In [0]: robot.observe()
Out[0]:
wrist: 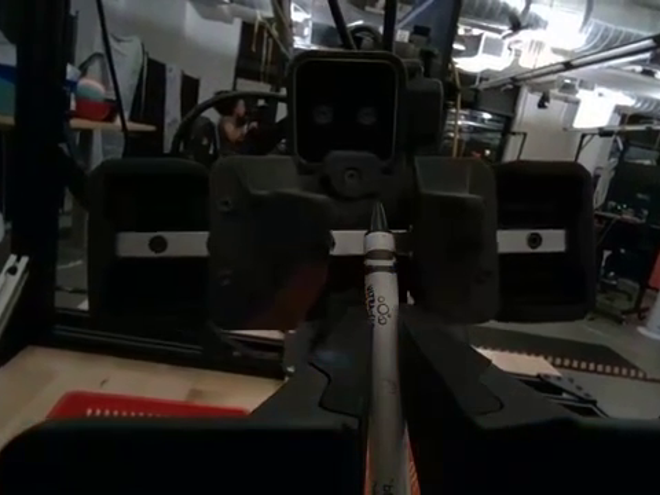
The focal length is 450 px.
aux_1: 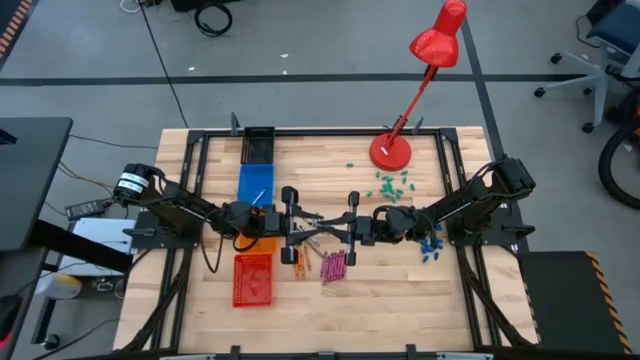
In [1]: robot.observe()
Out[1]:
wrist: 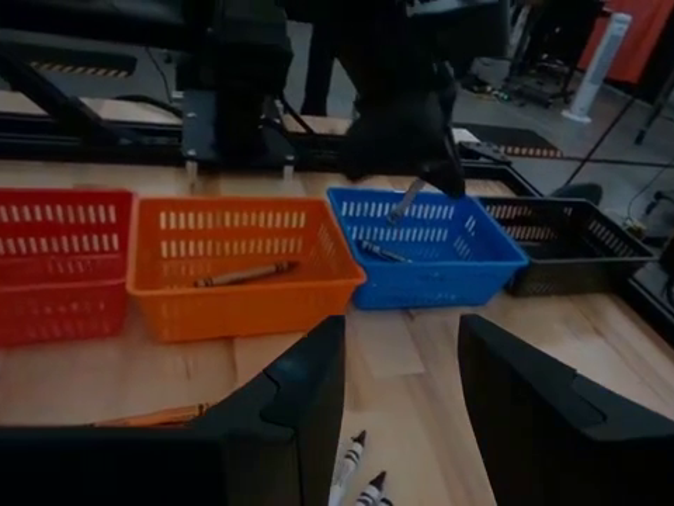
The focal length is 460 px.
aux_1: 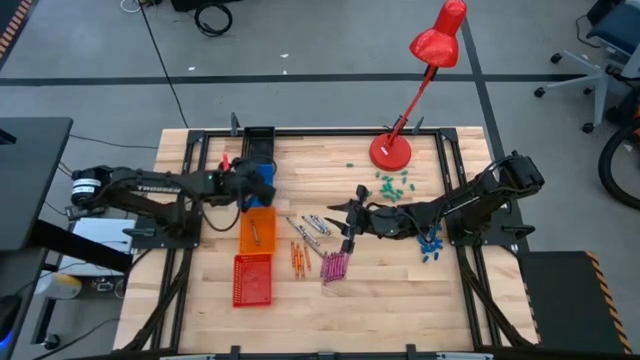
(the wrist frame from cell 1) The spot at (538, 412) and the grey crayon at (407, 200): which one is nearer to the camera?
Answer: spot at (538, 412)
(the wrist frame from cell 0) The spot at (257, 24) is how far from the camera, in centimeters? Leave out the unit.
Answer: 456
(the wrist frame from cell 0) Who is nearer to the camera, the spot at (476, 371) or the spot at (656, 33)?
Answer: spot at (476, 371)
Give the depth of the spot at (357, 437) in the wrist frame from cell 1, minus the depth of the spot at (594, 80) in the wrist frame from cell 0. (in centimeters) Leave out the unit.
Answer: -447
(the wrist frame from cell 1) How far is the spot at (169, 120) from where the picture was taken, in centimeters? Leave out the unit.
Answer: 60
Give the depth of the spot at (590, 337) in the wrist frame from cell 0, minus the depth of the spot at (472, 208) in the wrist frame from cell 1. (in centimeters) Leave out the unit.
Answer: 302
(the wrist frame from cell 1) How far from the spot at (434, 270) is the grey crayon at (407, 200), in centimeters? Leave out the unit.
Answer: 10
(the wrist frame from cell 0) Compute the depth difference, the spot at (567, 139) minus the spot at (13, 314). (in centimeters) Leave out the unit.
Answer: 440
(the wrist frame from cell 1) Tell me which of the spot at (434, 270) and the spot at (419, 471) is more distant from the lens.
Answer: spot at (434, 270)
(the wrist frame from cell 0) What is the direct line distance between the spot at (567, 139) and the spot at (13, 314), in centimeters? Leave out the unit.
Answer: 546
